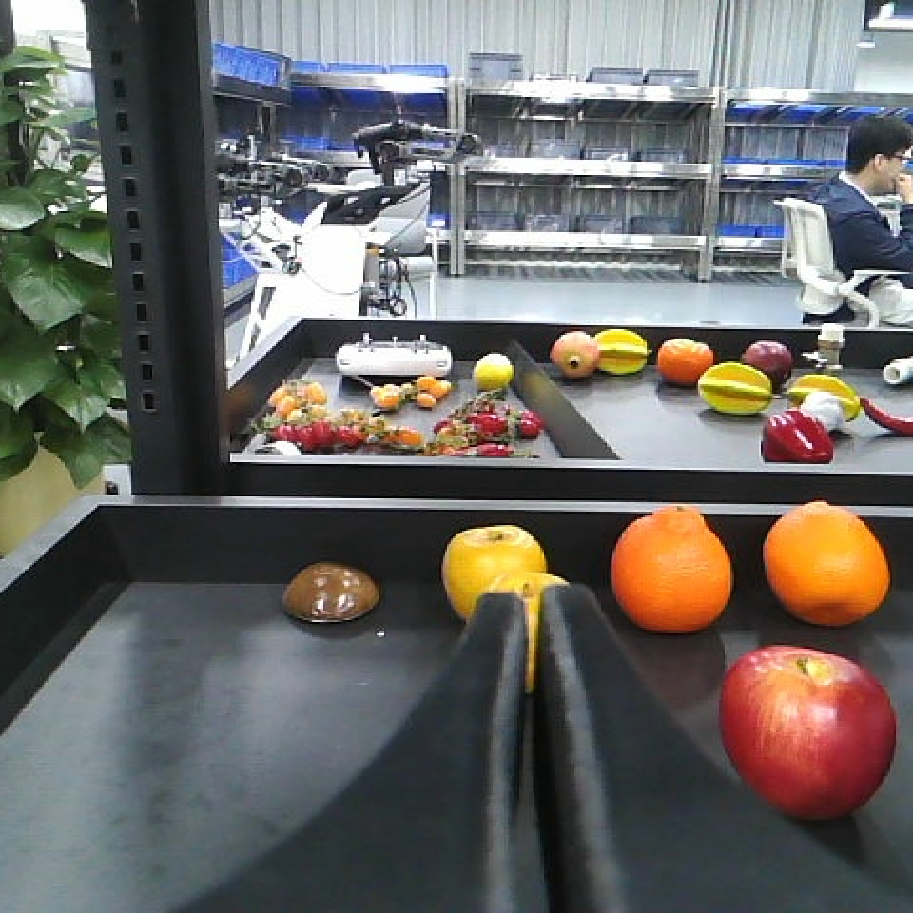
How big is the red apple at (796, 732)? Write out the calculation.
Real span: about 9.5 cm
Edges: (721, 732), (894, 732)
Span in the image = 894 - 721 = 173 px
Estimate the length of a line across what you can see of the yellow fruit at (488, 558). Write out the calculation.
Real span: about 7.9 cm
Edges: (444, 585), (531, 534)
Span in the image = sqrt((531 - 444)^2 + (585 - 534)^2) = 101 px
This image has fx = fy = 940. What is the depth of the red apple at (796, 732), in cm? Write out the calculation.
Distance from the camera = focal length * real span / span in the image = 940 * 9.5 / 173 = 51.6 cm
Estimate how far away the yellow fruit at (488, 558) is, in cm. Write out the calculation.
Distance from the camera = focal length * real span / span in the image = 940 * 7.9 / 101 = 73.5 cm
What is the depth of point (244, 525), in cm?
79.3
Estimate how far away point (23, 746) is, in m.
0.57
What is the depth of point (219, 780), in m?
0.55
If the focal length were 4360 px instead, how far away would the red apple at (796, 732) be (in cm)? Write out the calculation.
Distance from the camera = focal length * real span / span in the image = 4360 * 9.5 / 173 = 239.4 cm
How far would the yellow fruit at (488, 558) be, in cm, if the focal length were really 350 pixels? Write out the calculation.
Distance from the camera = focal length * real span / span in the image = 350 * 7.9 / 101 = 27.4 cm
